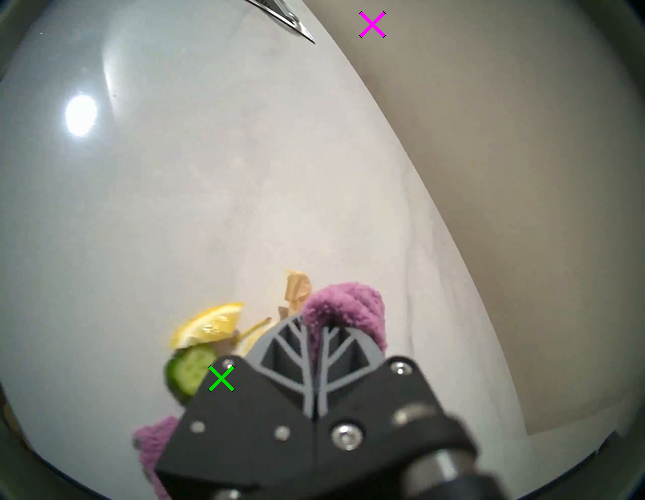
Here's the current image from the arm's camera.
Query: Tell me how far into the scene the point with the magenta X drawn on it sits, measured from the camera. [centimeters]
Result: Roughly 78.4 centimetres
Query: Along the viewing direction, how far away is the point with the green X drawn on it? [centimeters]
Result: Roughly 6.3 centimetres
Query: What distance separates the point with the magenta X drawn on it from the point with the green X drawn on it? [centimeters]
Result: Roughly 114.7 centimetres
